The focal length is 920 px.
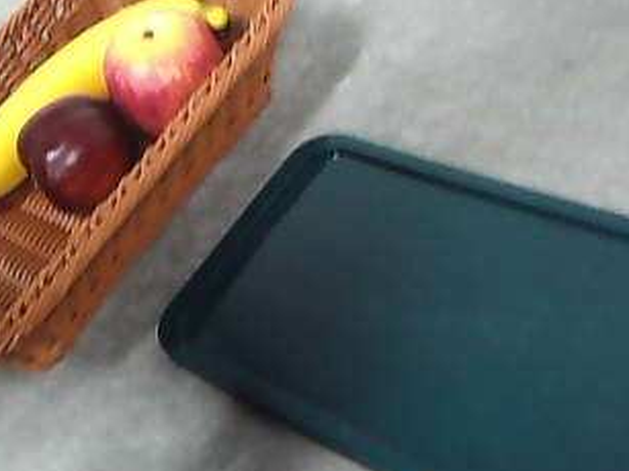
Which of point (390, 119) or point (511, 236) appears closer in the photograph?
point (511, 236)

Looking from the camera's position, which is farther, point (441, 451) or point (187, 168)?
point (187, 168)

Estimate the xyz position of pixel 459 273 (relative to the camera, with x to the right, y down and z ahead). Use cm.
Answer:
(7.0, 1.9, 45.2)

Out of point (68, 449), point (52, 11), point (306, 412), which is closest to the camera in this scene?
point (306, 412)

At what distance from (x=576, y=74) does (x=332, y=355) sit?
21.0cm

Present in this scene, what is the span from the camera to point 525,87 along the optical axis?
0.524 meters

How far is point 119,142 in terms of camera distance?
1.687 feet

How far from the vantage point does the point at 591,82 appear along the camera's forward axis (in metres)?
0.512

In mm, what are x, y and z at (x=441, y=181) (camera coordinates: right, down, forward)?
(66, -28, 490)

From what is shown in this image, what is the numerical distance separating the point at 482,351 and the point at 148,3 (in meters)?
0.294

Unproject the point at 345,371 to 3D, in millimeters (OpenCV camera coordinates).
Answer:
(15, 64, 434)

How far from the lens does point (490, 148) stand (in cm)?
50.3

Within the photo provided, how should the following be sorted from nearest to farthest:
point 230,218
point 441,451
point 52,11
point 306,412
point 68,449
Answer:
point 441,451 < point 306,412 < point 68,449 < point 230,218 < point 52,11

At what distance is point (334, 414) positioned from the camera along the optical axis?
16.56 inches

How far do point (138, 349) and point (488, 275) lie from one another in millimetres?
184

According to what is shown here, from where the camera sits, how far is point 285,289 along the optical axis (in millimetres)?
476

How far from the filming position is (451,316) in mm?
438

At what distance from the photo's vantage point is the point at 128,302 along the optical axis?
1.653 ft

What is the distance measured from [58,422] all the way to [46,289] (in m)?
0.076

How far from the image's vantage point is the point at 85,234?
0.456 meters

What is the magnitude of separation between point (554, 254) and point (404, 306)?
7.3cm

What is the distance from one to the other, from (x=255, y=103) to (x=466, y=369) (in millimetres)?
224

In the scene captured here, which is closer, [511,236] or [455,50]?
[511,236]
